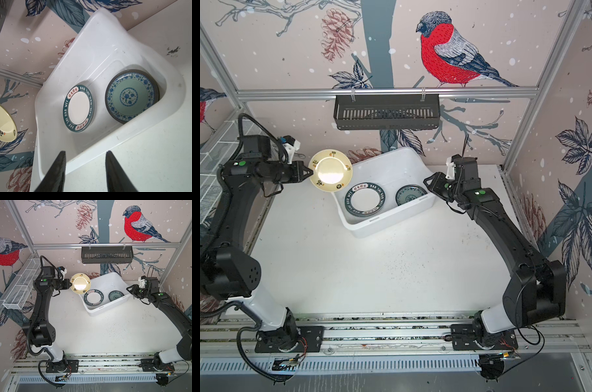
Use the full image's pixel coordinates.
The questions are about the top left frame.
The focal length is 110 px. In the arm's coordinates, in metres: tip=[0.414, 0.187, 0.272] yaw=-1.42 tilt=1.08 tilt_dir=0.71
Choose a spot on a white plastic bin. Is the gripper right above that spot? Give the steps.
White plastic bin: at (98, 33)
Where the gripper would land: (158, 145)
Offset right in the picture ≈ -0.072 m
Offset up in the picture ≈ 0.309 m
Picture right, in the arm's axes = (cos(yaw), sin(yaw)) = (cos(-1.42), sin(-1.42)) = (0.150, -0.989)
Picture up, in the arm's axes = (-sin(yaw), cos(yaw)) = (0.989, 0.150)
Move = offset right × picture right + offset up × picture up = -0.072 × (0.150, -0.989) + 0.309 × (0.989, 0.150) = (0.295, 0.118) m
Target = tip + move = (0.414, 0.187) + (0.295, 0.118) = (0.709, 0.305) m
Distance to move = √(0.295² + 0.118²) = 0.318 m
Lined up (within 0.02 m)? 0.318 ≥ 0.02, so no
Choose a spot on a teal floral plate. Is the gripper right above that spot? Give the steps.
Teal floral plate: at (131, 96)
Where the gripper would land: (158, 145)
Offset right in the picture ≈ -0.038 m
Offset up in the picture ≈ 0.123 m
Picture right, in the arm's axes = (cos(yaw), sin(yaw)) = (cos(-1.42), sin(-1.42)) = (0.150, -0.989)
Picture up, in the arm's axes = (-sin(yaw), cos(yaw)) = (0.989, 0.150)
Move = offset right × picture right + offset up × picture up = -0.038 × (0.150, -0.989) + 0.123 × (0.989, 0.150) = (0.116, 0.056) m
Target = tip + move = (0.414, 0.187) + (0.116, 0.056) = (0.530, 0.243) m
Distance to move = √(0.116² + 0.056²) = 0.129 m
Lined up (within 0.02 m)? 0.129 ≥ 0.02, so no
